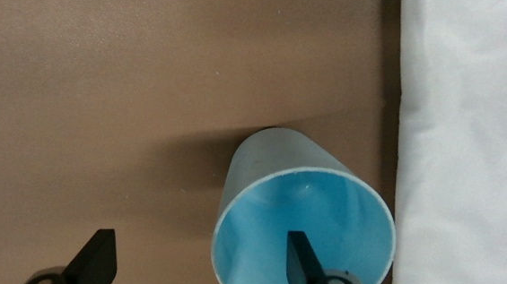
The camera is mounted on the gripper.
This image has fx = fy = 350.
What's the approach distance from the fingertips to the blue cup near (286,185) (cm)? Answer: 6.2 centimetres from the fingertips.
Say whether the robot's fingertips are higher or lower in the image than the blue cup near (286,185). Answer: The robot's fingertips are lower in the image.
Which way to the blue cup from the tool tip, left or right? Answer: Easy: right.
